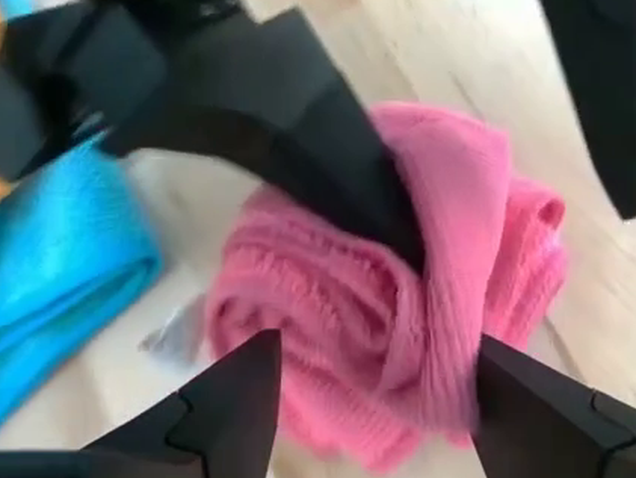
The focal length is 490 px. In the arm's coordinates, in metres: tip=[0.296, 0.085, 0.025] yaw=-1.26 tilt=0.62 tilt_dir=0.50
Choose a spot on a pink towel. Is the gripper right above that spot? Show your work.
Pink towel: at (432, 292)
Spot straight below the gripper: (376, 347)
Error right in the image ≈ 0.013 m
Error up in the image ≈ 0.011 m
Image right, in the arm's axes = (cos(yaw), sin(yaw)) = (cos(-1.26), sin(-1.26)) = (0.306, -0.952)
Image up, in the arm's axes = (-sin(yaw), cos(yaw)) = (0.952, 0.306)
Move = error right × image right + error up × image up = 0.013 × (0.306, -0.952) + 0.011 × (0.952, 0.306) = (0.014, -0.009) m
New position = tip + move = (0.296, 0.085) + (0.014, -0.009) = (0.310, 0.076) m
Length of the move = √(0.014² + (-0.009)²) = 0.017 m
Lined up (within 0.02 m)? 0.017 < 0.02, so yes
